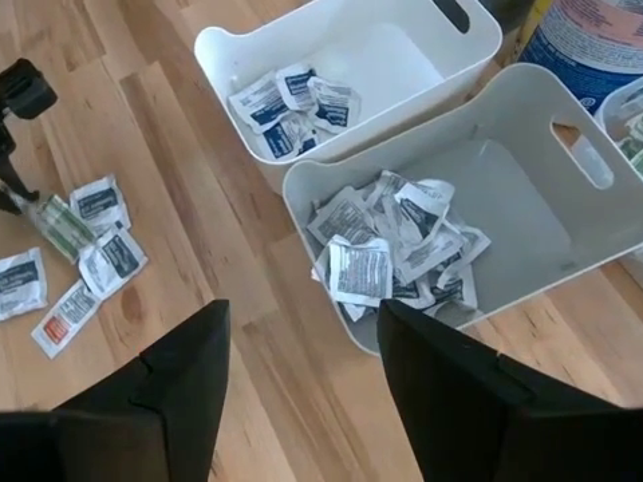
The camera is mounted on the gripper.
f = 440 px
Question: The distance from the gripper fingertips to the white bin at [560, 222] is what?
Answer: 301 mm

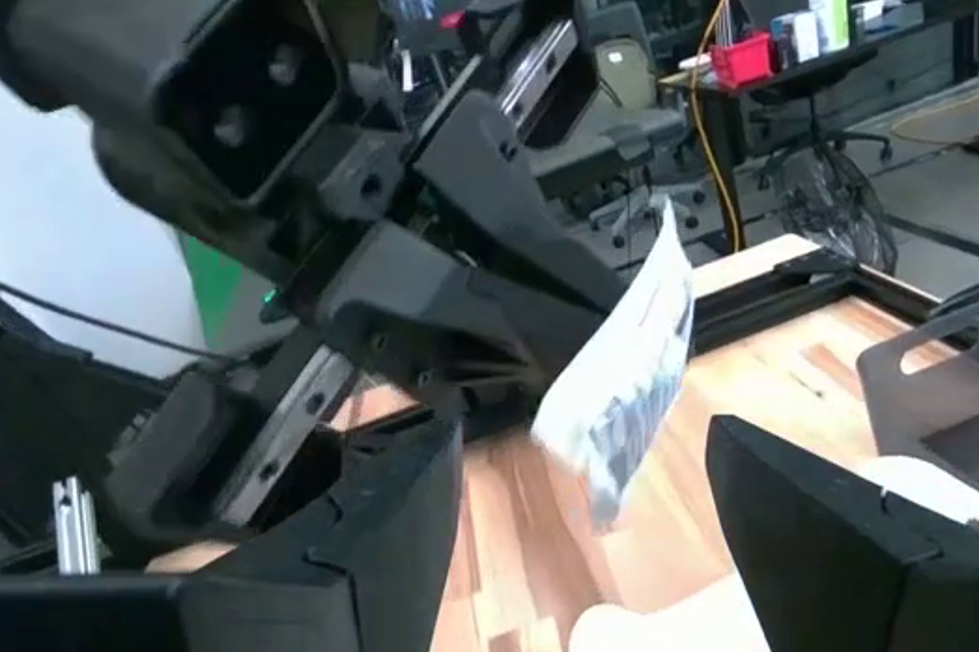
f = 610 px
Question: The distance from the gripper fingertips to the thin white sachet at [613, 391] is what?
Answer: 9 mm

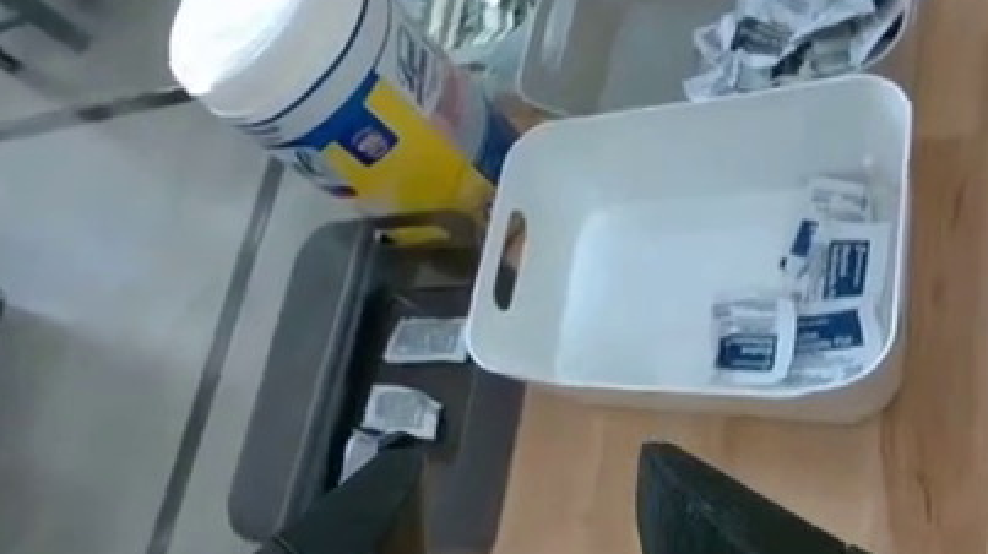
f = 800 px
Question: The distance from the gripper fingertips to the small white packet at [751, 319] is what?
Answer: 313 mm

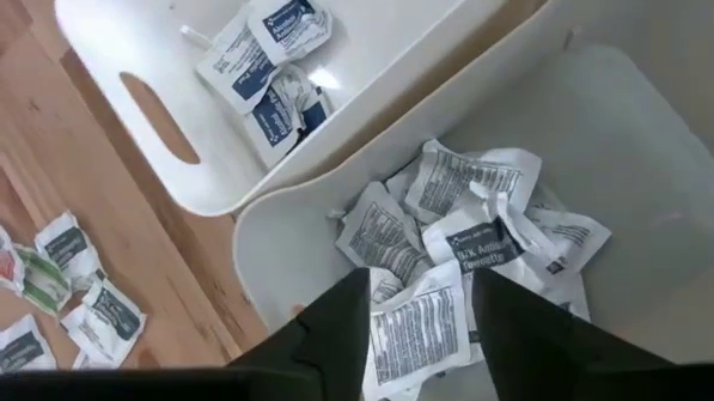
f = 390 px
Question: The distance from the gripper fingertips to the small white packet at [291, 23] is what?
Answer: 181 mm

